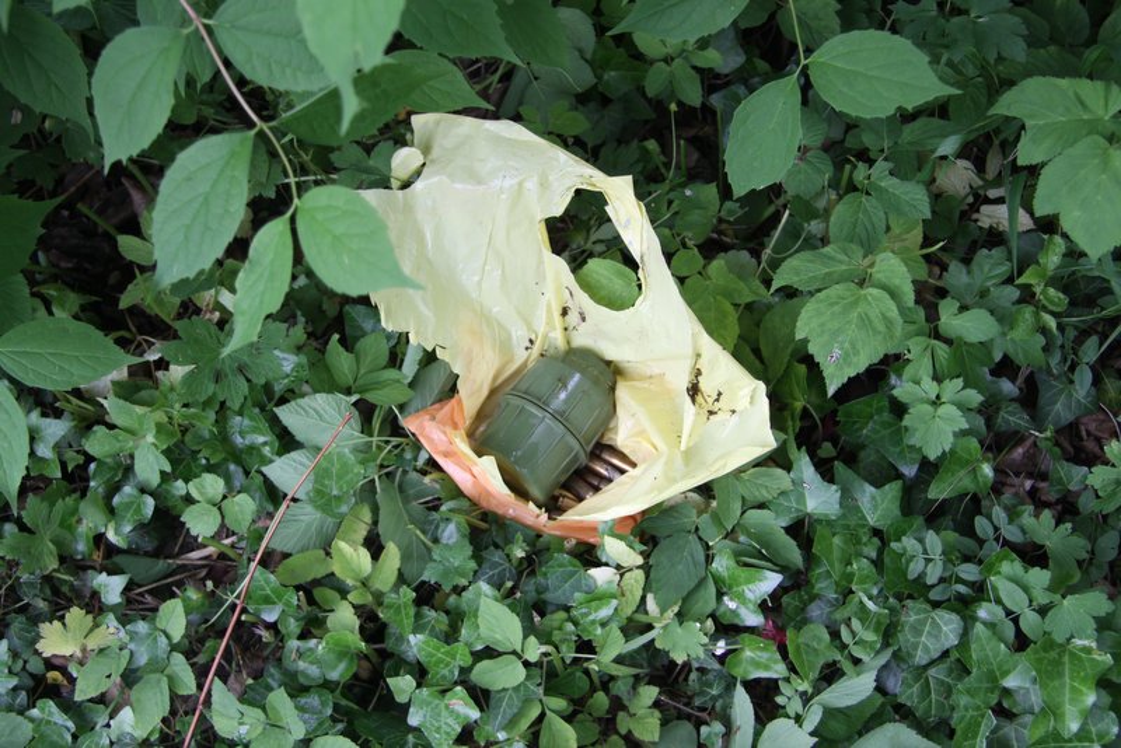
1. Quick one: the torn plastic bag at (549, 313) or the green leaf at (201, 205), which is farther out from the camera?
the torn plastic bag
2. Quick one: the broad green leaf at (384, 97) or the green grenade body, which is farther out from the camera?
the green grenade body
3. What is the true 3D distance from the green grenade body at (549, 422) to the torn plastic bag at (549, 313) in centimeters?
8.1cm
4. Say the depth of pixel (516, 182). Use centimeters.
89.3cm
